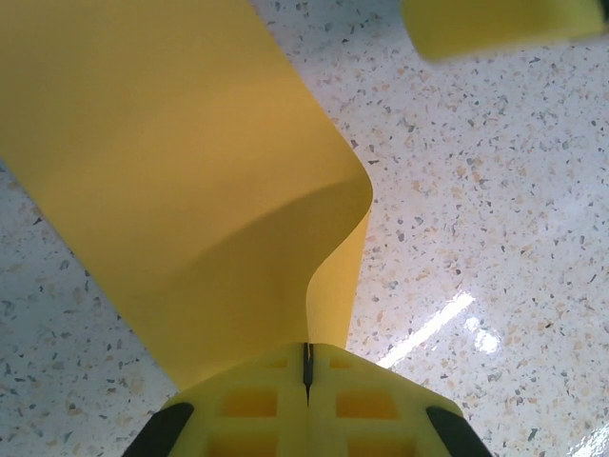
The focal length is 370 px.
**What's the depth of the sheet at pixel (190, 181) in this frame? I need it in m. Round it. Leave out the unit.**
0.13

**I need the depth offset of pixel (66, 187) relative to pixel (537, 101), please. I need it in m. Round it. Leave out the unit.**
-0.03

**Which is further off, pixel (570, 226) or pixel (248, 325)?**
pixel (570, 226)

